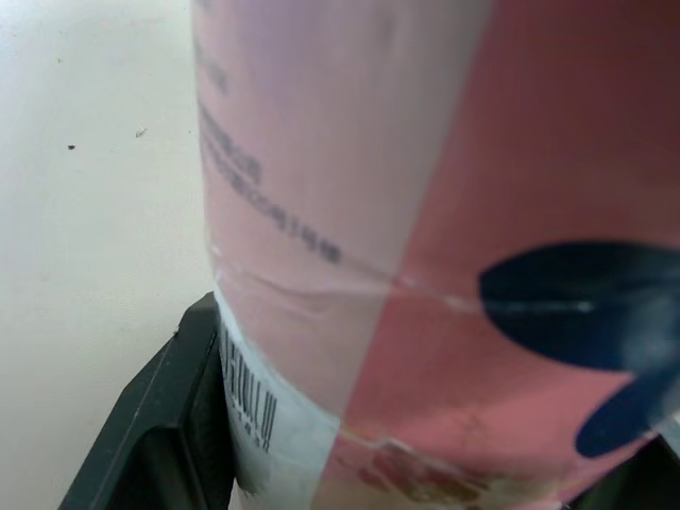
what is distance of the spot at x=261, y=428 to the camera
6 cm
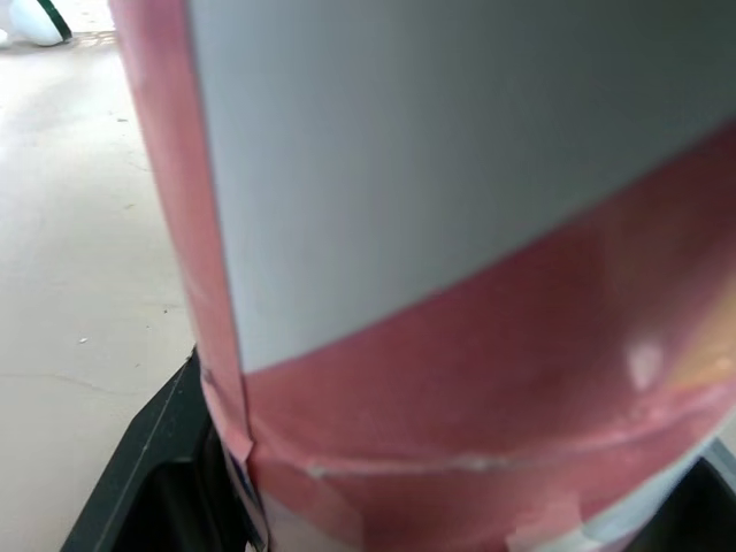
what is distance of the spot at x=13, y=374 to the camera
10 cm
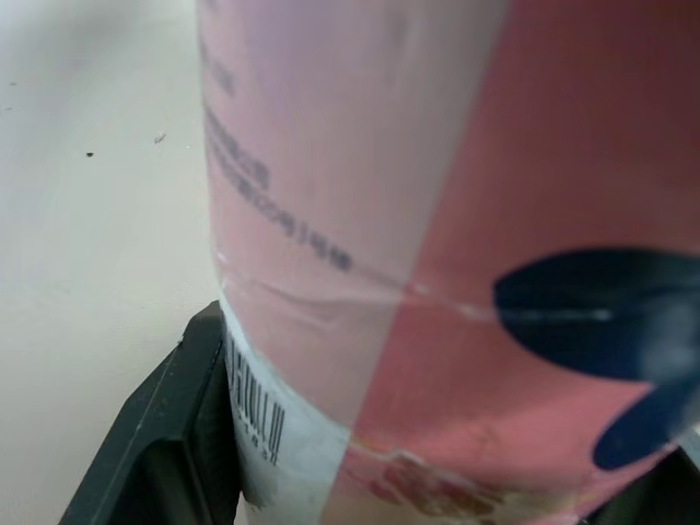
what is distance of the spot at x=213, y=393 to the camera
6 cm
